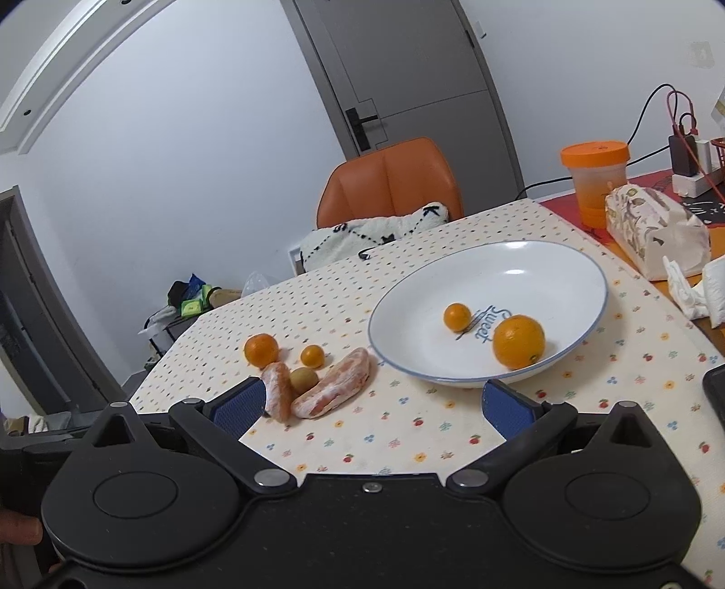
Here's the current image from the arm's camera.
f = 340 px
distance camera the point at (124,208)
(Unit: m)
1.718 m.

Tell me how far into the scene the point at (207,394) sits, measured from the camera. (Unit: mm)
366 mm.

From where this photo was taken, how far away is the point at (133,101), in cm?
141.8 cm.

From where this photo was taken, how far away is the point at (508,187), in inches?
66.9 in.

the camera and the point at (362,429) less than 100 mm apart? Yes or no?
No.

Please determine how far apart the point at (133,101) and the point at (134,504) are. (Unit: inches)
92.5 in.

